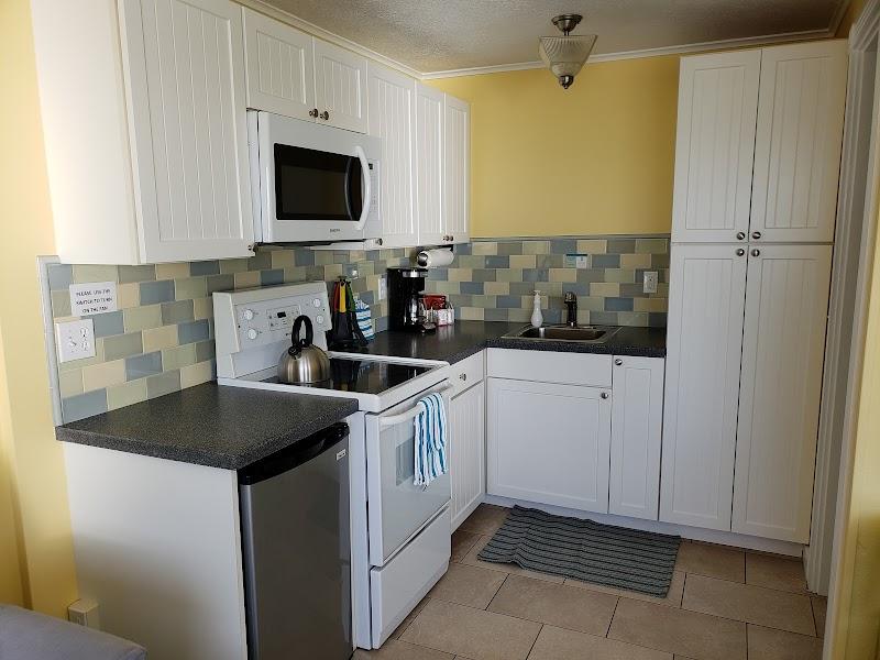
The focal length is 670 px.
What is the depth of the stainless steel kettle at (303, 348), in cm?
244.5
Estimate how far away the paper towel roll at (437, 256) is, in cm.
360.5
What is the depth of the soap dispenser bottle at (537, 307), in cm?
362.9
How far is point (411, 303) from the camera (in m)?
3.57
